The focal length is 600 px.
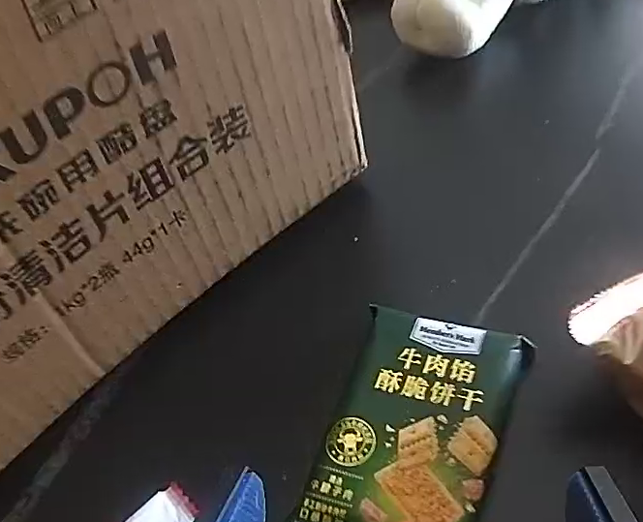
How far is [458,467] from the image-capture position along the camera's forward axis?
0.145 meters

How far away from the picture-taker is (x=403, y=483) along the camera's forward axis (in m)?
0.146

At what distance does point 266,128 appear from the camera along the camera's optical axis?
19.4 centimetres

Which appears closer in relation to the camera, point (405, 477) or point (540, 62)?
point (405, 477)

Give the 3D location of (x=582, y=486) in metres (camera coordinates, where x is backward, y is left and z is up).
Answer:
(-0.097, -0.048, -0.042)

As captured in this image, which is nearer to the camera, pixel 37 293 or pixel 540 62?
pixel 37 293

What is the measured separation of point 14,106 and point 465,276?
152 mm

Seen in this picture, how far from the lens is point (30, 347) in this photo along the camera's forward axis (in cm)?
16.8

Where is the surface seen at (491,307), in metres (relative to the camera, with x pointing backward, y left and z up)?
(-0.191, -0.056, -0.015)

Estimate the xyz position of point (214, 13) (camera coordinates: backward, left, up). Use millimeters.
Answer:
(-160, 32, 71)

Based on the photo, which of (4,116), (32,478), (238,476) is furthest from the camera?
(32,478)

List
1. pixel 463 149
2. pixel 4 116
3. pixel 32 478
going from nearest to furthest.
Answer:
pixel 4 116 < pixel 32 478 < pixel 463 149

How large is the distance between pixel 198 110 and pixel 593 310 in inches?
4.97

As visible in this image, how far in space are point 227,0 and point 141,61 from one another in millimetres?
30

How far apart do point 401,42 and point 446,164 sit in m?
0.118

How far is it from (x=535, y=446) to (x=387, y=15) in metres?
0.289

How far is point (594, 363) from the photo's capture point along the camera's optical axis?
6.62 inches

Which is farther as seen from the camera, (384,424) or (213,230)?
(213,230)

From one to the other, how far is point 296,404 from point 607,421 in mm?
95

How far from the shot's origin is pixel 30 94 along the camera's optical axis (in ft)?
0.446

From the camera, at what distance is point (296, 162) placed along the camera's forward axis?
8.28 inches

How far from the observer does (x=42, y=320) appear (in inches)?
6.61

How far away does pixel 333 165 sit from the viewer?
0.225 metres
